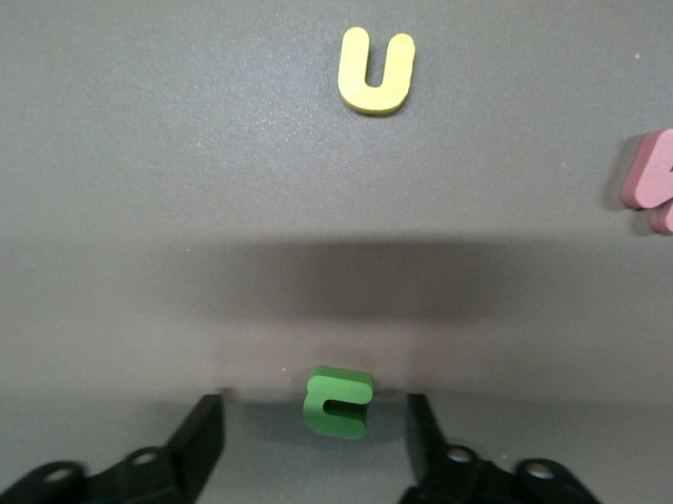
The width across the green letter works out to 2.5cm.
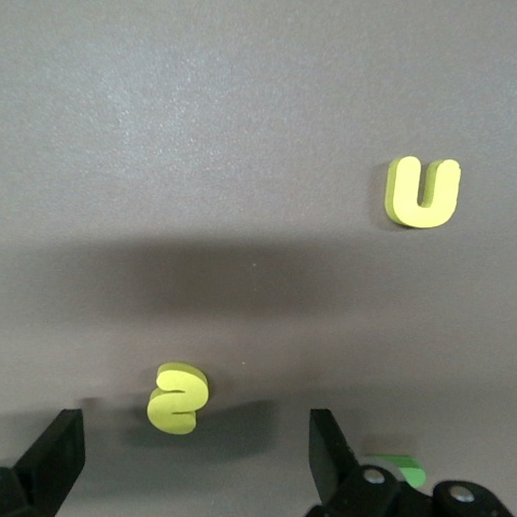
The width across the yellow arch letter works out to 2.5cm.
